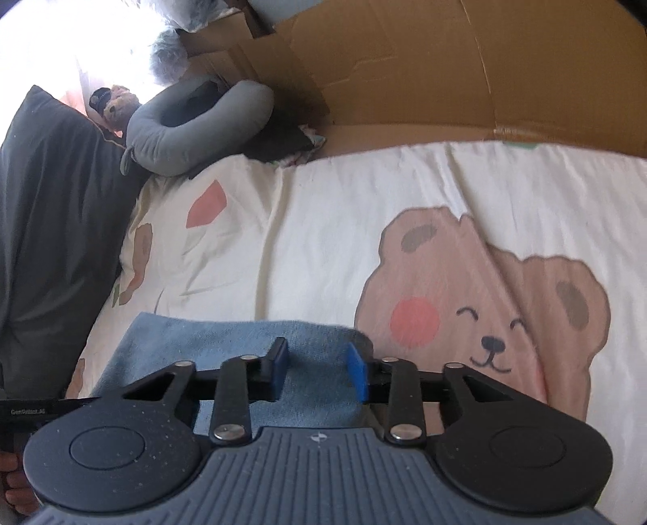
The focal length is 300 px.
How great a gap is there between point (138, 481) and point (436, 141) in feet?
1.399

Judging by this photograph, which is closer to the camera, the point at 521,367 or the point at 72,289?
the point at 521,367

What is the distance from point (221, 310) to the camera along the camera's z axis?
0.314 meters

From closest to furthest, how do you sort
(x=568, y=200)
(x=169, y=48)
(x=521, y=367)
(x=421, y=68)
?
(x=521, y=367), (x=568, y=200), (x=421, y=68), (x=169, y=48)

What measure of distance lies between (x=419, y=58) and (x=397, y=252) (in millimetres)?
277

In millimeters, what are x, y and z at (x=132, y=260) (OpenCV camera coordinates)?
(-349, -30, 486)

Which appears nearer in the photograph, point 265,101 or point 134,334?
point 134,334

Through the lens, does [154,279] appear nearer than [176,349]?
No

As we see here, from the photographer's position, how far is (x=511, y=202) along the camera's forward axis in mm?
224

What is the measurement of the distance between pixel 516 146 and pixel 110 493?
0.379 meters

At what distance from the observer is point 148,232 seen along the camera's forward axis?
0.464 metres

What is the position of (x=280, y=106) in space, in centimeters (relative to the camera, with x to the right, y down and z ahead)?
(-7.7, -33.0, 52.1)

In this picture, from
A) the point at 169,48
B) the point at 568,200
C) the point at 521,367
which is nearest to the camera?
the point at 521,367

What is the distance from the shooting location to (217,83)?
519mm

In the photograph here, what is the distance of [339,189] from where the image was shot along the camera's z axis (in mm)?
346

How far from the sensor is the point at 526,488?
0.113 feet

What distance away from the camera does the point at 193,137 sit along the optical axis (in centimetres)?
42.4

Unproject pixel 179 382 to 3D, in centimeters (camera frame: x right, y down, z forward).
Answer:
(-4.0, 3.0, 7.5)

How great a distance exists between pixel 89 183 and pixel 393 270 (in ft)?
1.891

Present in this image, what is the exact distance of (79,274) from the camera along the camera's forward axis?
1.529 ft

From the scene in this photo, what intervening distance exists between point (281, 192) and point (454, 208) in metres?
0.224

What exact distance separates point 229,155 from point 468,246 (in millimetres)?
399

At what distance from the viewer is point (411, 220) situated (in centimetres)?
26.8
